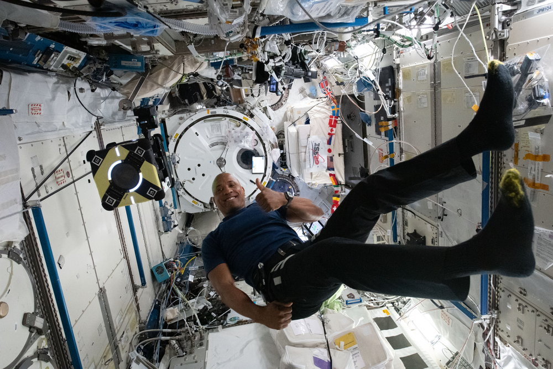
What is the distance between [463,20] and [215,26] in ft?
6.96

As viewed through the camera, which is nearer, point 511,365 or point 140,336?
point 511,365

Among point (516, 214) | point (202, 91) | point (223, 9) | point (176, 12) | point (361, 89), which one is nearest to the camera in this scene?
point (516, 214)

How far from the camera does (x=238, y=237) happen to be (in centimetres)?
288

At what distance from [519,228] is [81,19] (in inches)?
97.0

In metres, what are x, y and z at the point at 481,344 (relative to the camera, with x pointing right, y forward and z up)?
(1.88, 3.12, -1.47)

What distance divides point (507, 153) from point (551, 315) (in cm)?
117

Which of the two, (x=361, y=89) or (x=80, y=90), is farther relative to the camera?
(x=361, y=89)

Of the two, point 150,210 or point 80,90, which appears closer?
point 80,90

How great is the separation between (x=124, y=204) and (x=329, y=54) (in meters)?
3.01

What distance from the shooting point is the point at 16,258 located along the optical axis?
201 centimetres

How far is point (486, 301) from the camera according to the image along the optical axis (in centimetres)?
303

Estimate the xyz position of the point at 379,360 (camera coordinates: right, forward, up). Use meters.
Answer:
(0.98, 3.24, -1.68)

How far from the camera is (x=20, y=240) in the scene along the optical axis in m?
2.04

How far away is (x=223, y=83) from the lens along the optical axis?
4910mm

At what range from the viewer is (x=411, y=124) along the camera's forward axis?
396 cm

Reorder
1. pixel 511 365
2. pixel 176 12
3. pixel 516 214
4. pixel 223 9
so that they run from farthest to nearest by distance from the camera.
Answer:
pixel 511 365
pixel 176 12
pixel 223 9
pixel 516 214

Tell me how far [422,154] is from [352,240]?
61cm

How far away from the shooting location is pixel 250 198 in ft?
19.6

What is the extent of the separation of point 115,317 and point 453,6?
13.6 feet

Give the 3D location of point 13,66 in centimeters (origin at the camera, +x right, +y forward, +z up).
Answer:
(-164, 212, 74)

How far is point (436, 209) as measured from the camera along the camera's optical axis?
12.2 ft

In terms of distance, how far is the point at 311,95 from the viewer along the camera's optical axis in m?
6.78
